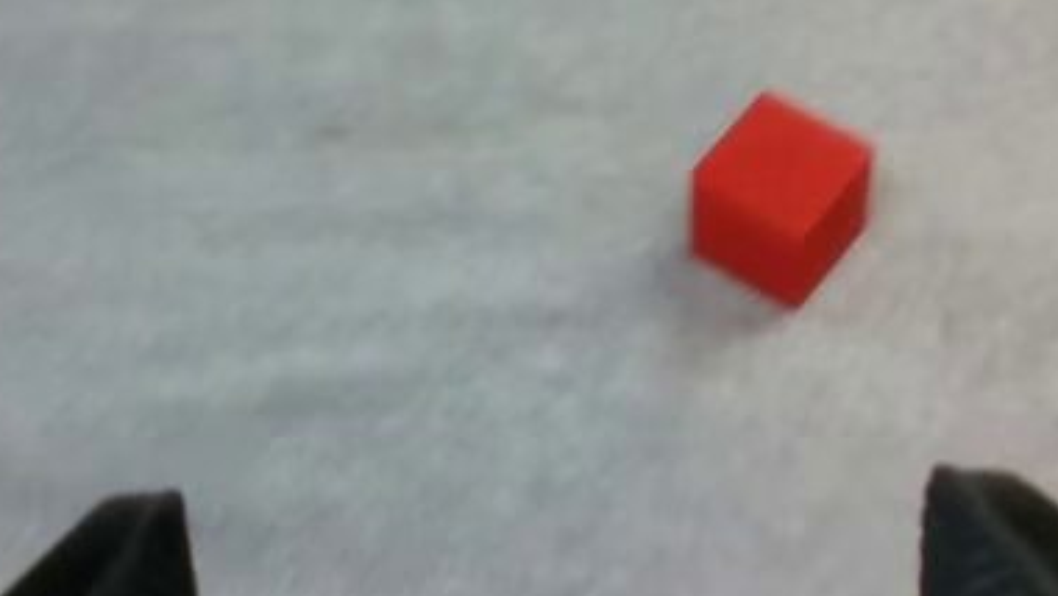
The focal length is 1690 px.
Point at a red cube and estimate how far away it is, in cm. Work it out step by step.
Position in the image: (778, 201)
Opposite edges: (735, 277), (821, 121)
Size in the image = √((821 - 735)² + (277 - 121)²) = 178 px
True size ≈ 5.3 cm
Depth = focal length × true size / size in the image = 1690 × 5.3 / 178 = 50.3 cm
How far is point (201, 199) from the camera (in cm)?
55.9
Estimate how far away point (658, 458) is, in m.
0.486
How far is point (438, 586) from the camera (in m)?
0.469
